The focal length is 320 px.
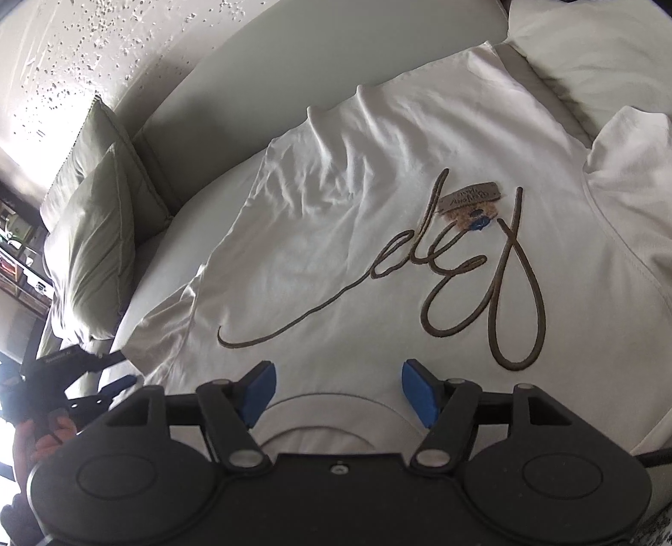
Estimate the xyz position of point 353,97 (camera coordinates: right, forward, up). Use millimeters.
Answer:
(28, 482, 301)

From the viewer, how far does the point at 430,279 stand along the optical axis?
185 mm

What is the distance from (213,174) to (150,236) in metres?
0.281

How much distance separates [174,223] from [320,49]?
0.515 m

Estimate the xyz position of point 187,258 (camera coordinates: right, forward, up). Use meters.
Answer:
(-0.241, 0.476, 0.026)

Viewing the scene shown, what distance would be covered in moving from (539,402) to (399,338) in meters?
0.104

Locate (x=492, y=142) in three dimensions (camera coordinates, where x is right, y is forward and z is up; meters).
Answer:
(0.135, 0.236, 0.116)

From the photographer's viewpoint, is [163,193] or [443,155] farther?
[163,193]

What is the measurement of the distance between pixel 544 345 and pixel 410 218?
14.0 cm

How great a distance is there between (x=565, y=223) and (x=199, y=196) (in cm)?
71.7

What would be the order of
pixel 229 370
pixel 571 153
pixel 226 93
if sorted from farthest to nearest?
pixel 226 93 > pixel 229 370 > pixel 571 153

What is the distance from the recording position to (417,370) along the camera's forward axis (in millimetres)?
117

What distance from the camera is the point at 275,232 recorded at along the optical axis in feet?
1.146

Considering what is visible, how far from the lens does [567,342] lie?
0.115 meters

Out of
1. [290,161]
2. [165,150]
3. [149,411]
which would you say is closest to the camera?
[149,411]

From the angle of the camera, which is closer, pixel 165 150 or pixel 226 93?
pixel 226 93

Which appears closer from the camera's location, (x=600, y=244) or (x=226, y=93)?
(x=600, y=244)

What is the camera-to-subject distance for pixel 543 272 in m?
0.143

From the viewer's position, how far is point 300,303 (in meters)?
0.246

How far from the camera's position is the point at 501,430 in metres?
0.101

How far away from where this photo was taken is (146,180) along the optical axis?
0.741m

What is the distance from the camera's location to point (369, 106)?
0.412 metres

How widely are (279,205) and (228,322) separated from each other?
163 mm
